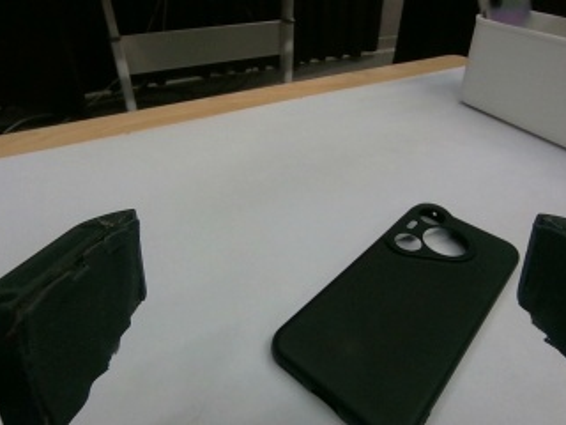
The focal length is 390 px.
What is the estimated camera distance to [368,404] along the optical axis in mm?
166

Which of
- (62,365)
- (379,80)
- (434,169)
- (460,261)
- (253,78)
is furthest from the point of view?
(253,78)

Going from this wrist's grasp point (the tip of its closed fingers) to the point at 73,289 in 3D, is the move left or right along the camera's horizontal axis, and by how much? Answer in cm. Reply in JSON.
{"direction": "left", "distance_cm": 4.8}

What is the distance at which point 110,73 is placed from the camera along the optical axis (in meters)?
1.90

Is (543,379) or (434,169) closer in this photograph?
(543,379)

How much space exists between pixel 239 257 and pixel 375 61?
2655mm

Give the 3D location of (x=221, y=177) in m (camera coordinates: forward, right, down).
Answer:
(0.322, -0.050, -0.029)

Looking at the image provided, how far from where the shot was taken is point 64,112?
1.58 m

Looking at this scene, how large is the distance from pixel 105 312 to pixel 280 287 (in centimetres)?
16.3

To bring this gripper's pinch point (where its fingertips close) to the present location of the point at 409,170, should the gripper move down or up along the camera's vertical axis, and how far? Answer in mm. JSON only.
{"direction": "up", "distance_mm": 44}

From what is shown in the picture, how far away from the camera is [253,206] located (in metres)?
0.29

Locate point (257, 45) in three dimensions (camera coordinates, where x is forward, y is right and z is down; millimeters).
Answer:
(1801, -119, -783)

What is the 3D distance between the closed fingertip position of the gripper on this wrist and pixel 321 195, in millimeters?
192

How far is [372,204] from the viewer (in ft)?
0.97

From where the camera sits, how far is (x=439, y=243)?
0.25m

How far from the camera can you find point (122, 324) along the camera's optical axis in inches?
3.13

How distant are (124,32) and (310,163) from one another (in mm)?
1689

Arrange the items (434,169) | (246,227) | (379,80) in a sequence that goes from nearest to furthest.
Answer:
(246,227)
(434,169)
(379,80)

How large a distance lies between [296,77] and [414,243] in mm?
2236

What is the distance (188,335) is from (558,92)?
392mm

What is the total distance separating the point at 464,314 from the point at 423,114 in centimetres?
28.8

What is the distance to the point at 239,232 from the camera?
268 mm

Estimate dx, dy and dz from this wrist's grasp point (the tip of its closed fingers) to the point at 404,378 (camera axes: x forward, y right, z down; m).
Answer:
(0.062, 0.043, 0.069)

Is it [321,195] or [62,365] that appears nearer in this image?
[62,365]

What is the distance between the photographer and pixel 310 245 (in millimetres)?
260

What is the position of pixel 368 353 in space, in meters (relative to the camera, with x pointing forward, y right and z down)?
(0.185, 0.042, 0.068)
